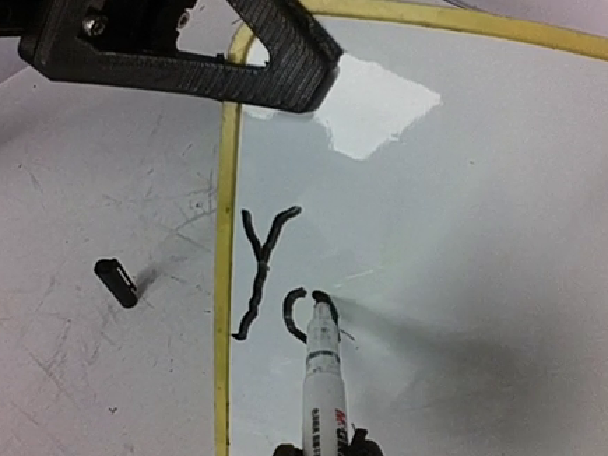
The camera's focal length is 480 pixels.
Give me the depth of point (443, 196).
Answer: 112mm.
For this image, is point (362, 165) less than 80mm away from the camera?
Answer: No.
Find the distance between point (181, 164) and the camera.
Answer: 363mm.
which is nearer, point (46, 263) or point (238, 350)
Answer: Point (238, 350).
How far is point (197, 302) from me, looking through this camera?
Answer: 288mm.
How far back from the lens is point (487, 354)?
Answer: 120mm.
